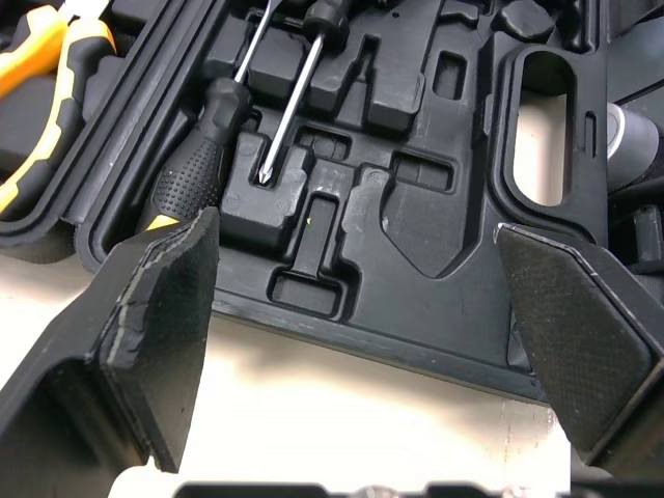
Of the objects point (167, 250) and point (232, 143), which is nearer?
point (167, 250)

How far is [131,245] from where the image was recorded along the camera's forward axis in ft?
0.237

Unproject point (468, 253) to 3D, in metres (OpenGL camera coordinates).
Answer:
(0.051, -0.002, -0.154)

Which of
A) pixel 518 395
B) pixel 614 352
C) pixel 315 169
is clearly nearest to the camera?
pixel 614 352

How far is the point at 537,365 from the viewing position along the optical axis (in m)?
0.086

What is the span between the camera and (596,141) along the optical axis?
180 millimetres

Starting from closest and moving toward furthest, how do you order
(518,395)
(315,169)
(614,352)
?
(614,352), (518,395), (315,169)

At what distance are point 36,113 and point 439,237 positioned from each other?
166 mm

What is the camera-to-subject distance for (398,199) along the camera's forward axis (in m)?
0.167

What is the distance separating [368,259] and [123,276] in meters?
0.097

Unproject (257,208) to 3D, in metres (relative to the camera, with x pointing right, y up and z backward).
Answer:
(-0.028, 0.015, -0.152)

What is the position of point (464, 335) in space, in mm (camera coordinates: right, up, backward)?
(44, -29, -136)

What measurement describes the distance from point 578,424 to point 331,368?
0.267ft

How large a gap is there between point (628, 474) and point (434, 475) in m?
0.075

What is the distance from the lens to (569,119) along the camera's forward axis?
189 mm

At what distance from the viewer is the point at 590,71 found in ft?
0.633

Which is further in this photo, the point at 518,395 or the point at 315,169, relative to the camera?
the point at 315,169

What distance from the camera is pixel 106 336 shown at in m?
0.056

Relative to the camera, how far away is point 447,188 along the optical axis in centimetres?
17.5

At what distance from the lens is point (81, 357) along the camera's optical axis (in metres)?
0.053

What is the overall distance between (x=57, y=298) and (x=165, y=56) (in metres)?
0.106

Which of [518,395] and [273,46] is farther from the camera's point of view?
[273,46]

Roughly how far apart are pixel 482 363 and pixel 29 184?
0.543ft
